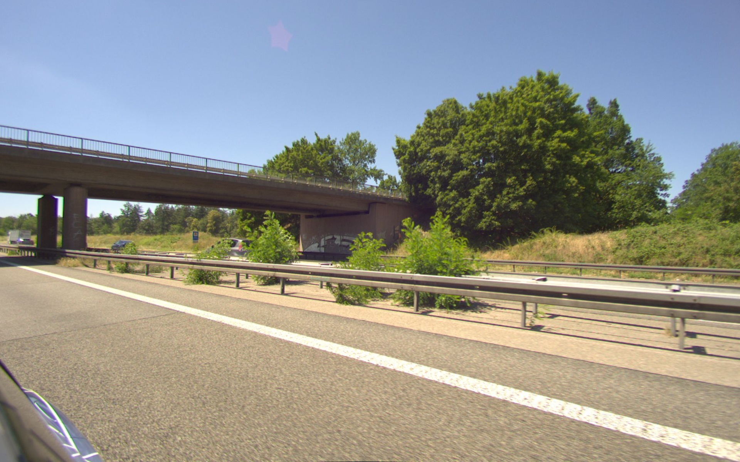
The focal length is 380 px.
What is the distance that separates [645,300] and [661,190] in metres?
44.7

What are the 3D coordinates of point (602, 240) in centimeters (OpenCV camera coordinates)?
(1618, 72, 2613)

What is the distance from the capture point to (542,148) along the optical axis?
31.3m

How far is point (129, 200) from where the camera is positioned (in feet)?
107

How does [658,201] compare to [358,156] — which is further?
[358,156]

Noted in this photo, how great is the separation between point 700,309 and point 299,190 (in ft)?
99.4

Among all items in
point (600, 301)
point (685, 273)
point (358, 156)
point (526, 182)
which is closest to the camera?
point (600, 301)

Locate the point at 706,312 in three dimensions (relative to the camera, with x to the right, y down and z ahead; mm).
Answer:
(4086, 961, 4590)

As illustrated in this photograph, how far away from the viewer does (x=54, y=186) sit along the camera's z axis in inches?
993

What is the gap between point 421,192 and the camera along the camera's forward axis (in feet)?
133

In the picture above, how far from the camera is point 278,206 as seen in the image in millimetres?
42321

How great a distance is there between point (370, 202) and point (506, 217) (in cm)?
1457

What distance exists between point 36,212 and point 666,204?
190 ft

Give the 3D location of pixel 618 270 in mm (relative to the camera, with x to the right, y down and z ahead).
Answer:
(15549, 2446, 23577)

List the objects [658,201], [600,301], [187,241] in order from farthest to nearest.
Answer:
[187,241]
[658,201]
[600,301]

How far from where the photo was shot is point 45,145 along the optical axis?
2154cm

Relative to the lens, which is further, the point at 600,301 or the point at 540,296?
the point at 540,296

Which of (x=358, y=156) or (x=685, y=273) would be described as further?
(x=358, y=156)

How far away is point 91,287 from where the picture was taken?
11.4 m

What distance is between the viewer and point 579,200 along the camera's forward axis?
32.9m

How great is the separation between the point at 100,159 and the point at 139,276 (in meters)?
12.7

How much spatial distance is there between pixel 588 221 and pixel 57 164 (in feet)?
130

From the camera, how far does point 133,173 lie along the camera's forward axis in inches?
981
